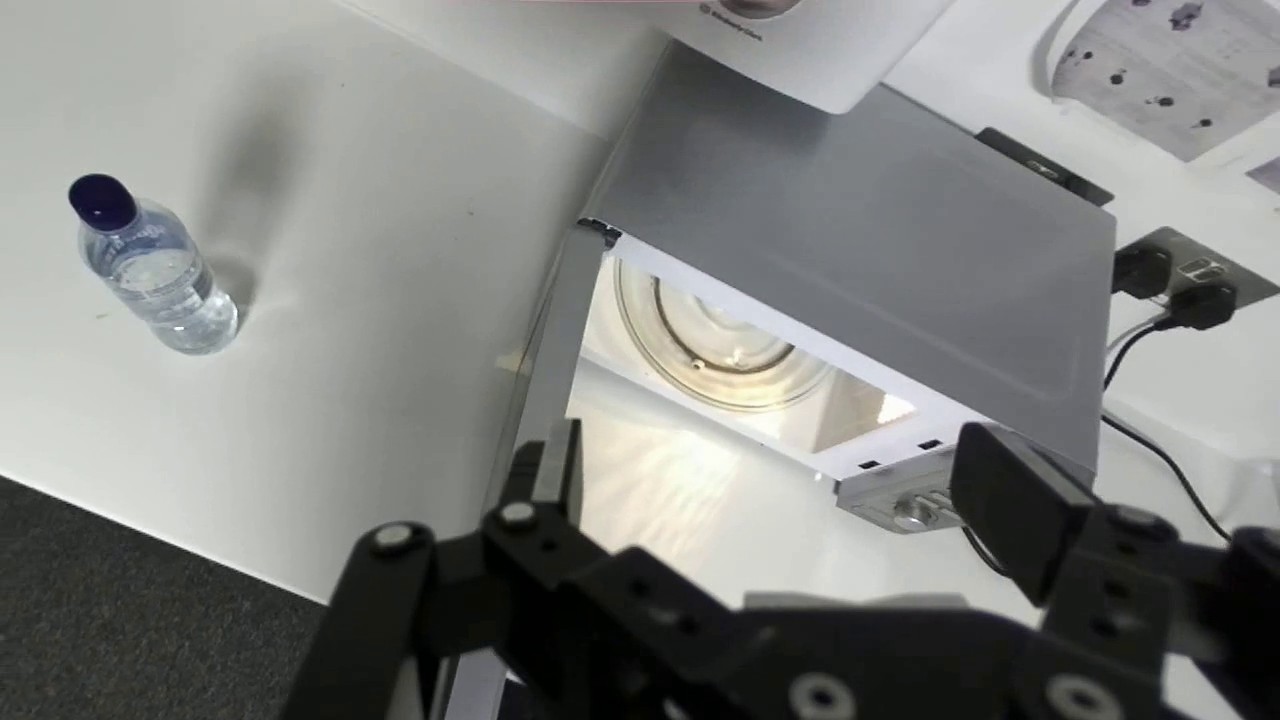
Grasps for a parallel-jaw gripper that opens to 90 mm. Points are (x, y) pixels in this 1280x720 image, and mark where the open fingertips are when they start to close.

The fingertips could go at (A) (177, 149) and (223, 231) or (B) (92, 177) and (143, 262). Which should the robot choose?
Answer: B

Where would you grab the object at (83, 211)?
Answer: [[68, 259], [180, 203]]

